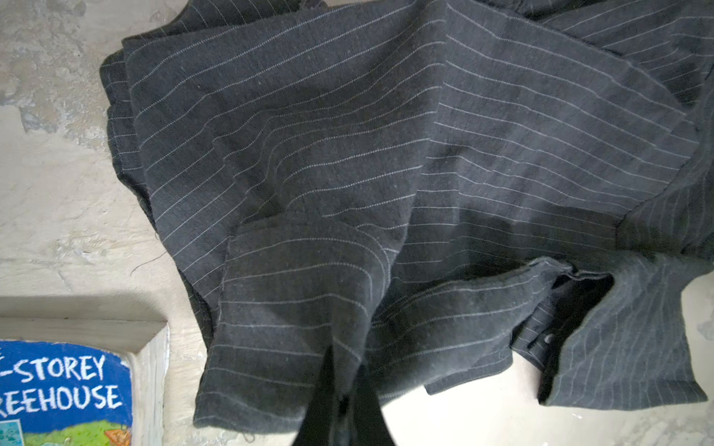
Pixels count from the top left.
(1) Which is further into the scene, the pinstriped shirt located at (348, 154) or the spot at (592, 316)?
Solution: the spot at (592, 316)
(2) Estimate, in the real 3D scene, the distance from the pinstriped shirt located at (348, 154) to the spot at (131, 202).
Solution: about 182 millimetres
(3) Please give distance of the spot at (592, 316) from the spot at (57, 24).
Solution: about 476 millimetres
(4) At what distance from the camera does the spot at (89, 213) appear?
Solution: about 186 millimetres
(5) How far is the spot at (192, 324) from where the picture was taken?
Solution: about 212 millimetres
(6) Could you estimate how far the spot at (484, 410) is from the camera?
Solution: about 285 millimetres
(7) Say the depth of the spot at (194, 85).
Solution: about 167 millimetres
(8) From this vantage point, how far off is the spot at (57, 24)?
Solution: about 166 millimetres
